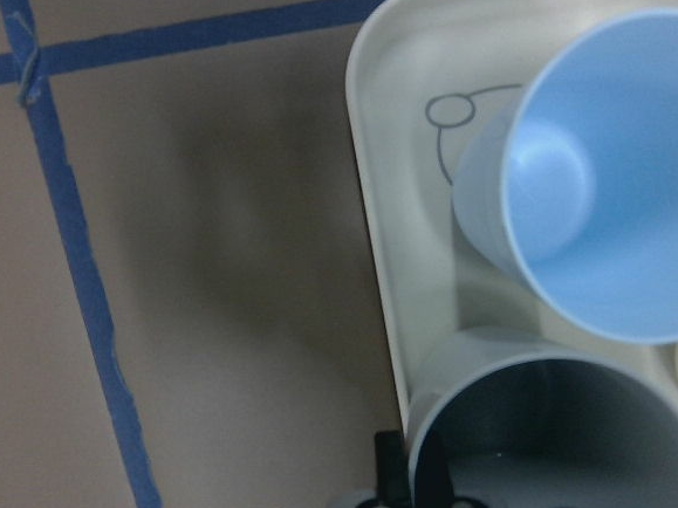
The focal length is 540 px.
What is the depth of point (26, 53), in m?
0.184
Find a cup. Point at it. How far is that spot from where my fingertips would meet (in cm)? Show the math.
Where the fingertips would meet: pixel (405, 465), depth ≈ 16.0 cm
Cup: pixel (593, 192), depth ≈ 19.8 cm
Forward = object depth - fingertip depth = 19.8 - 16.0 = 3.8 cm
Right of the fingertips ≈ 7.1 cm
Down from the fingertips ≈ -8.6 cm
Straight-line distance = √(forward² + right² + down²) = √(3.8² + 7.1² + (-8.6)²) = 11.8 cm
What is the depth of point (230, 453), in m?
0.209
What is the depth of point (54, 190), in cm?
19.1
